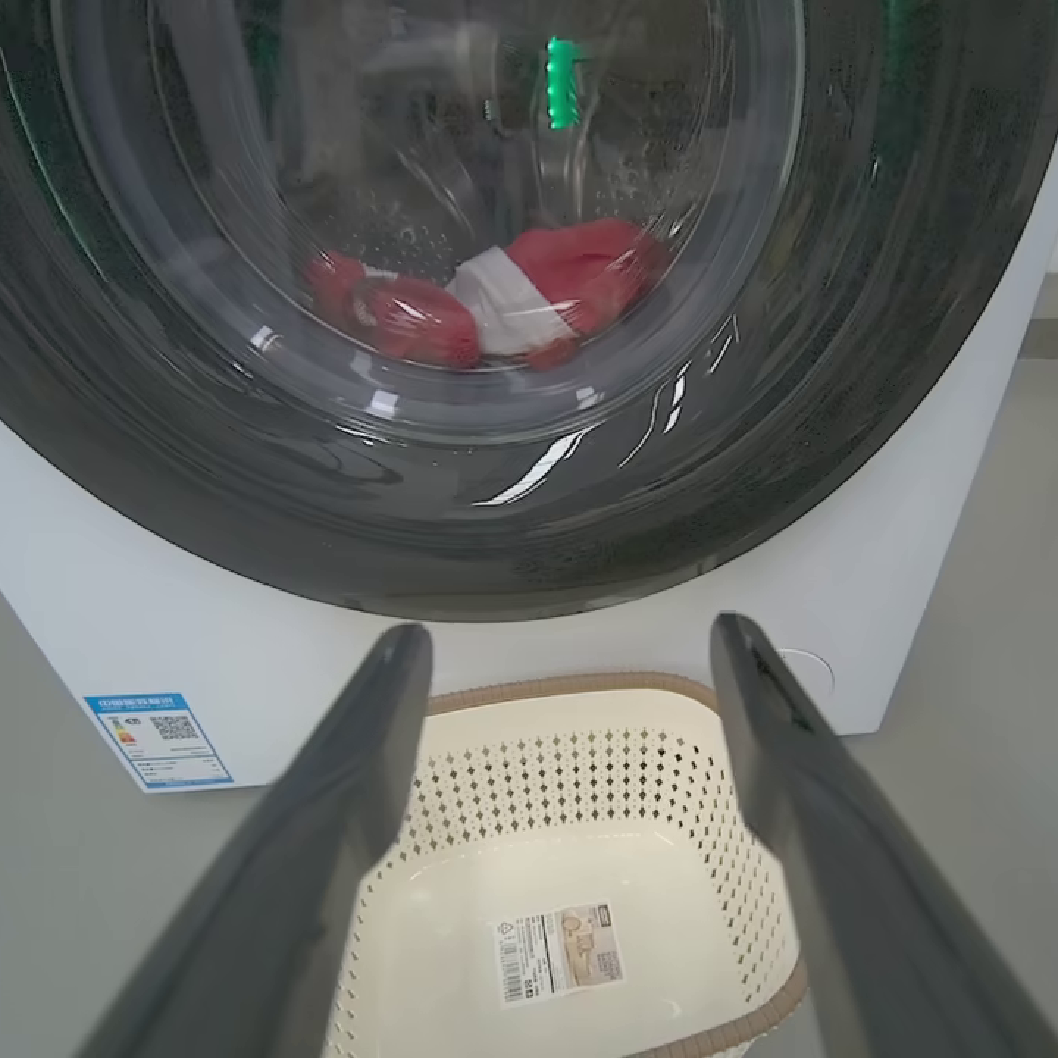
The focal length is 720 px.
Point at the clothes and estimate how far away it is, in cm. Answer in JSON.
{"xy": [575, 265], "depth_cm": 41.9}
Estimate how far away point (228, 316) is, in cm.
34.9
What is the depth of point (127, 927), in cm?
47.7
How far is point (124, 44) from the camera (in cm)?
29.2
